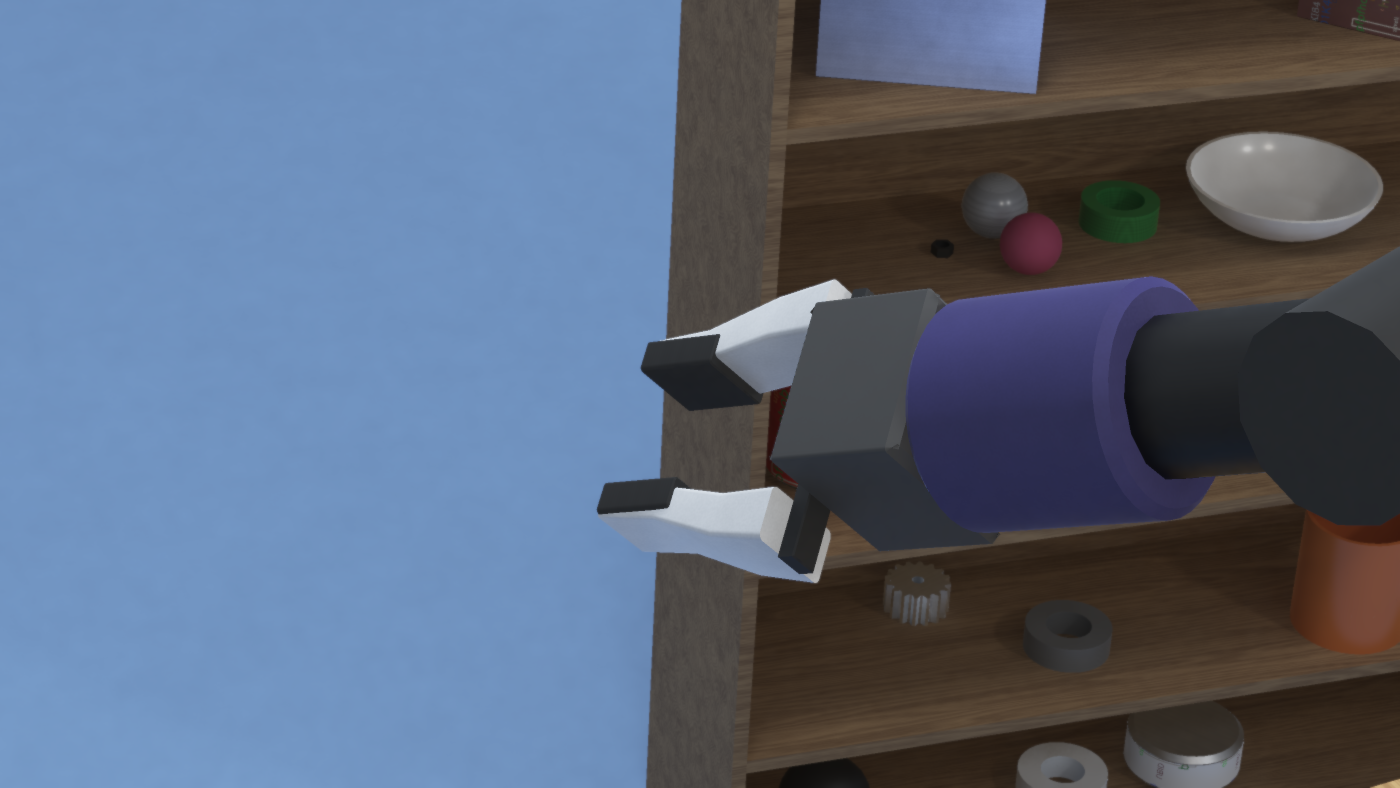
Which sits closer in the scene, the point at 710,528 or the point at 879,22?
the point at 710,528

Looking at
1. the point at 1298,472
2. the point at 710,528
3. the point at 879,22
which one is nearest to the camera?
the point at 1298,472

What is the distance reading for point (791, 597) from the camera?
2.47m

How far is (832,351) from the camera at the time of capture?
0.99m

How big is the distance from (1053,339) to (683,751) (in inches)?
59.51

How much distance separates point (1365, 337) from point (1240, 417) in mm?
49

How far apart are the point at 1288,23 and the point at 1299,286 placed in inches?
6.62

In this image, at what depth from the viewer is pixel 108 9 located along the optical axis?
11.876 feet

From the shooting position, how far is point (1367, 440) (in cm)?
87.2

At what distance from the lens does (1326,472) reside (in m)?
0.89

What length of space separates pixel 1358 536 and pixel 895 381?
157.3 centimetres

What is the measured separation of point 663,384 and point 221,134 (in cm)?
238.5

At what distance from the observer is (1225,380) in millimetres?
906

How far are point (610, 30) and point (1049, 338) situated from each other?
2.73 metres

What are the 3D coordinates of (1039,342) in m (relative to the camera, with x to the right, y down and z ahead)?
(0.090, -0.014, 0.935)

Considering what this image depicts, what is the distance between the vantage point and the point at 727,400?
1062 mm

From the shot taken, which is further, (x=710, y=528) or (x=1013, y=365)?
(x=710, y=528)

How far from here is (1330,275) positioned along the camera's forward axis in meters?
2.26

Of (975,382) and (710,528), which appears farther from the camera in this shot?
(710,528)

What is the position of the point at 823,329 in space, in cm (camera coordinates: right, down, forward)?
(3.5, -1.8, 99.6)

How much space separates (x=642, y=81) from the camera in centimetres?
353.1

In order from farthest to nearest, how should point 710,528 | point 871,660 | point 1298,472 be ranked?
point 871,660
point 710,528
point 1298,472

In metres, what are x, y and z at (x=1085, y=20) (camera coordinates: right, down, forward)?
(0.243, -0.235, 2.213)
